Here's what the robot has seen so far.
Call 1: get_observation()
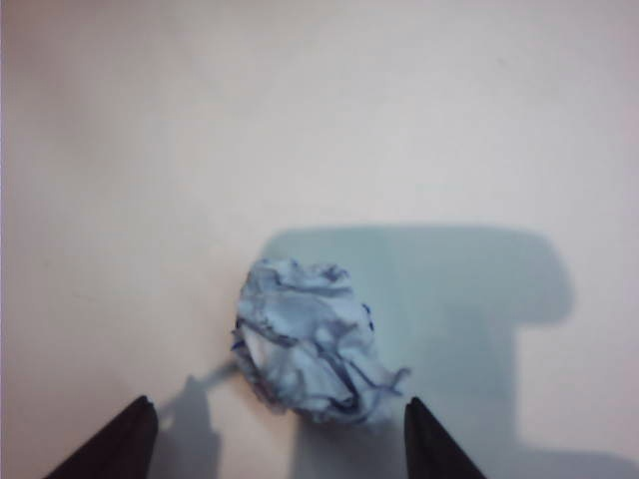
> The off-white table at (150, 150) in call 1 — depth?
14.1 cm
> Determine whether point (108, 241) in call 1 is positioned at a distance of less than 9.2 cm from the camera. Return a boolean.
false
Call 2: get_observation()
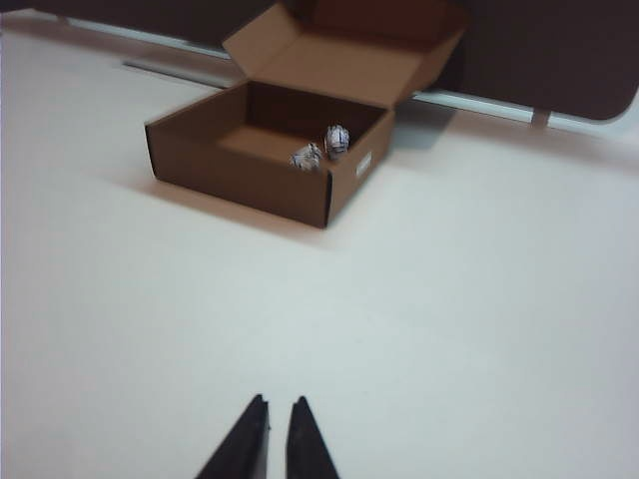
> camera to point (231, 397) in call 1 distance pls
12.4 cm
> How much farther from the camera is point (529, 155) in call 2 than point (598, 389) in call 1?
47.4 cm
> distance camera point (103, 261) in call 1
13.7 cm
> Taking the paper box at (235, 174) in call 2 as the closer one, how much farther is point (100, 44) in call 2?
44.8 cm
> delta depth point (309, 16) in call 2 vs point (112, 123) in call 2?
10.6 cm
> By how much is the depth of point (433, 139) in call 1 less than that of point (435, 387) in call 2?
16.6 cm
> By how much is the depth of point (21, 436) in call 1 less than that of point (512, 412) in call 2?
15.3 cm
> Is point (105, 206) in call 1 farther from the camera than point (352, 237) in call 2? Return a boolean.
false
